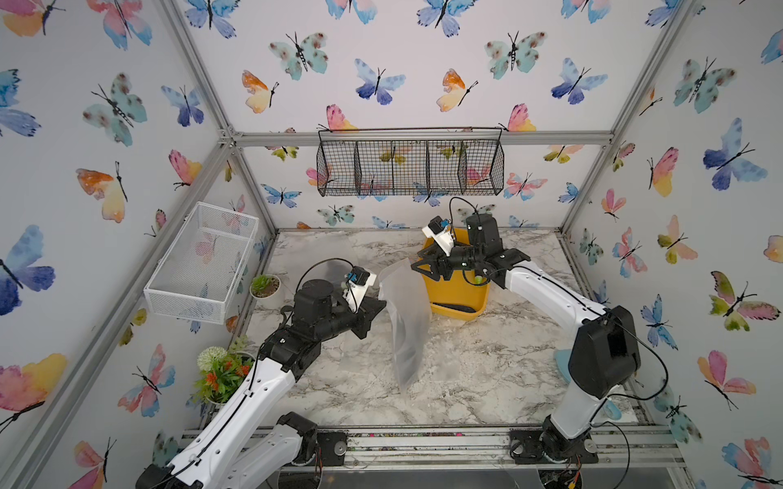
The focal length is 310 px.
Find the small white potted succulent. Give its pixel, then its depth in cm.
(263, 289), 94.7 cm
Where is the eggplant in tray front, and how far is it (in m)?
(461, 308), 0.961 m
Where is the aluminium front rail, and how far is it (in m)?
(476, 449), 0.764 m
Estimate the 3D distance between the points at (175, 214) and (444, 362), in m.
0.788
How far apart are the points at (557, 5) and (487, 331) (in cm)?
86.1
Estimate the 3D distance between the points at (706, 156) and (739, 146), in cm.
7.1
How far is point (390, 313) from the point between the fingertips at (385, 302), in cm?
2.8
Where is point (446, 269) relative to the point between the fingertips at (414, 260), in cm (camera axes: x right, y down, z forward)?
7.5, 2.2, -7.4
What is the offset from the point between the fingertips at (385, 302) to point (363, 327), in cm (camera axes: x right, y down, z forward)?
-4.0, 3.7, -9.6
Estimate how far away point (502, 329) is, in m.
0.960
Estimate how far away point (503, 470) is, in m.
0.727
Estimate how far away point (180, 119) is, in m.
0.783
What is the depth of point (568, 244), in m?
1.243
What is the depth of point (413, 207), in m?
1.194
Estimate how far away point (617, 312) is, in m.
0.489
